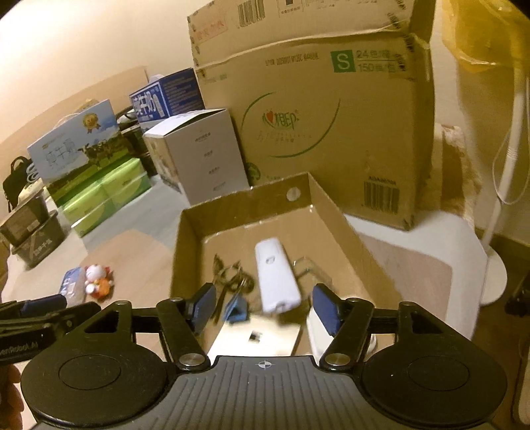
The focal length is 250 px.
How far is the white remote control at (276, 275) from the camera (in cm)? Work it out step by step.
Real size ≈ 4.1 cm
Opposite edges: (258, 278), (293, 273)
Apparent size = √((293 - 258)² + (278 - 273)²) = 35 px
Distance from the camera = focal length · real size / apparent size = 250 · 4.1 / 35 = 29.3 cm
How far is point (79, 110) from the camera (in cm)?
112.3
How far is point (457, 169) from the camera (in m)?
0.40
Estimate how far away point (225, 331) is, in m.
0.26
